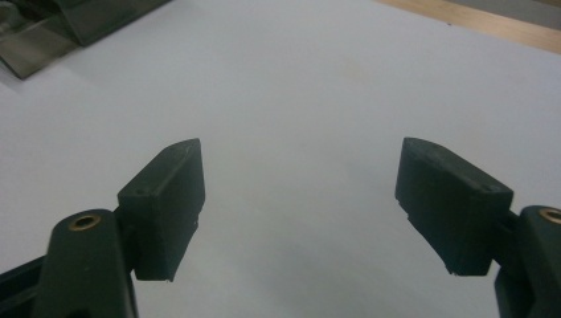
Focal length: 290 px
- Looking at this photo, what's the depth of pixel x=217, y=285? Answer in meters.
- 0.144 m
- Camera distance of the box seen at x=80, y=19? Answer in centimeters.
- 25.2 cm
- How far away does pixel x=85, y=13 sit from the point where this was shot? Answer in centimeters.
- 25.4 cm
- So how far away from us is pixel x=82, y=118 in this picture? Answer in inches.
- 8.4 in
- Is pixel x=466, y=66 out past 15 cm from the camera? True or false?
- true
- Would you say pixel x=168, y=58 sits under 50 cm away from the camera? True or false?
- true
